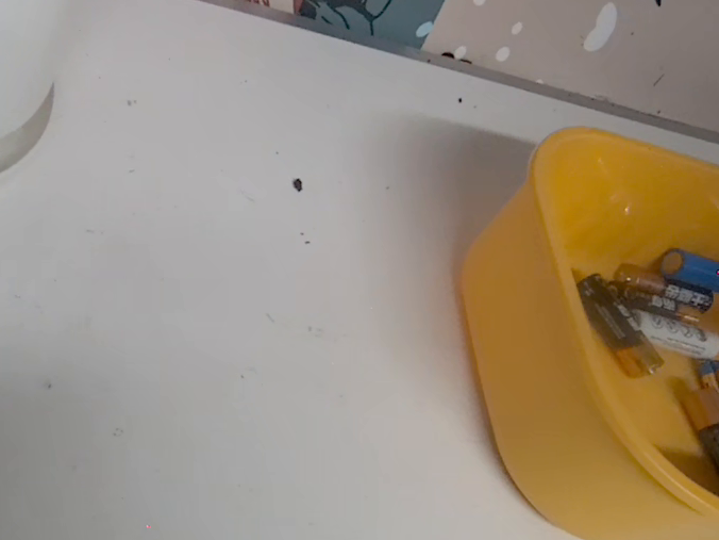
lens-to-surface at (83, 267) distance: 26 cm
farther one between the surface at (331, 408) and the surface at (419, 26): the surface at (419, 26)
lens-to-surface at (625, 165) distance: 38 cm
